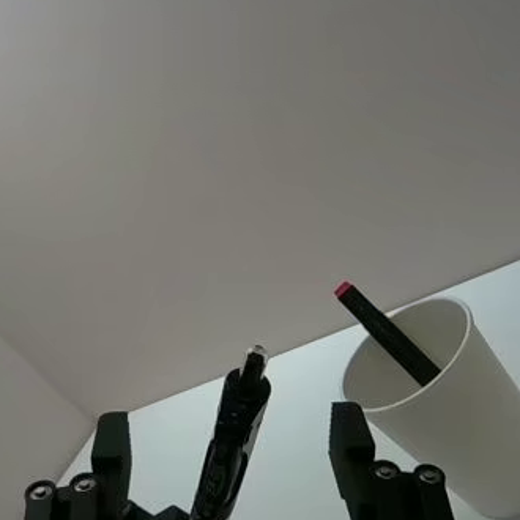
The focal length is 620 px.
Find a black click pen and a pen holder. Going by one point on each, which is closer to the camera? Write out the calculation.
Black click pen: pixel (246, 388), depth ≈ 14.1 cm
Pen holder: pixel (471, 424), depth ≈ 32.2 cm
Depths: 14.1 < 32.2
Closer to the camera: black click pen
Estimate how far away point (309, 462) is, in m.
0.546
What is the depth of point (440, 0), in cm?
44.1
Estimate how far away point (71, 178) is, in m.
0.702
